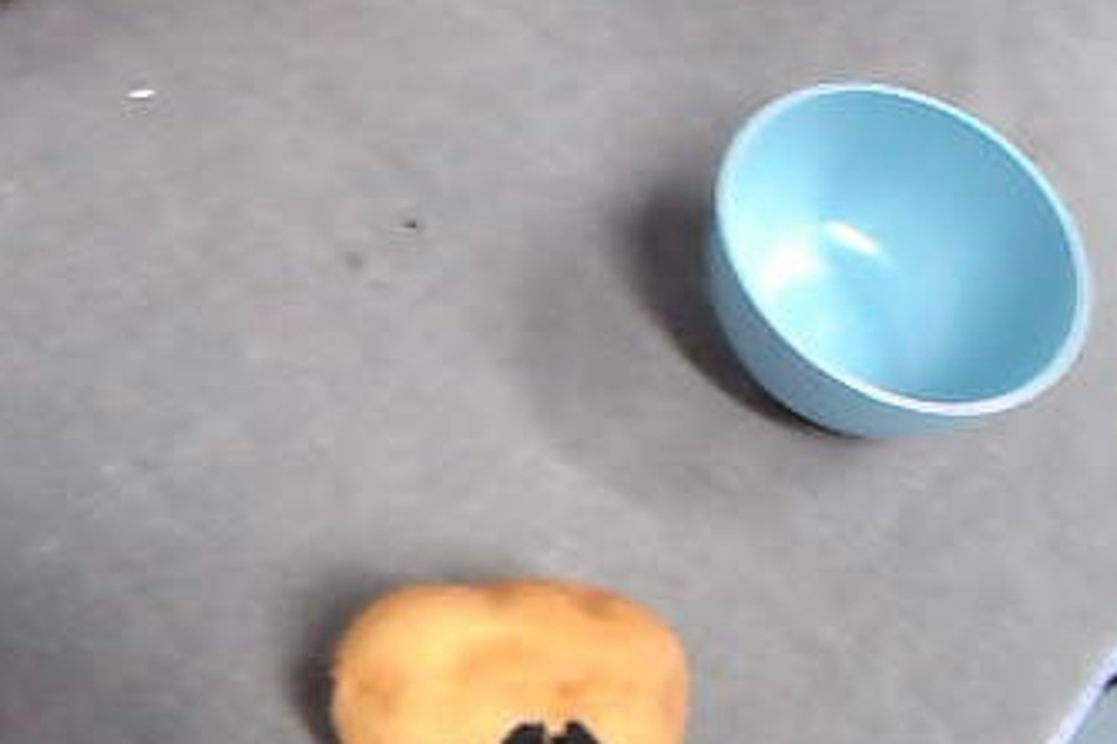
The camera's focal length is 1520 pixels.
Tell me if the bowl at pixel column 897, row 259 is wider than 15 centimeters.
No.

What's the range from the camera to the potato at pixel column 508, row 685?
Depth: 37.4 centimeters.

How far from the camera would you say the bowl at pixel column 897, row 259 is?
Around 52.0 centimeters.

